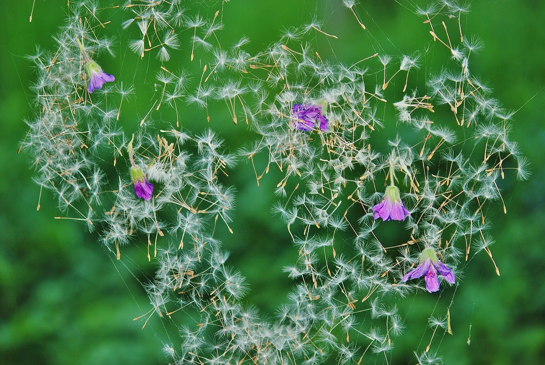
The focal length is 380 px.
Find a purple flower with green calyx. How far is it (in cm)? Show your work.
Pixel: (139, 178)
Endpoints: (128, 142), (146, 199)
Size in the image = √((146 − 128)² + (199 − 142)²) = 60 px
Real size ≈ 2.4 cm
Depth = focal length × real size / size in the image = 380 × 2.4 / 60 = 15.2 cm
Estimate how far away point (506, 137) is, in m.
0.15
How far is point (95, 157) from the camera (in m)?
0.16
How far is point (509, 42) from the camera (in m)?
0.15
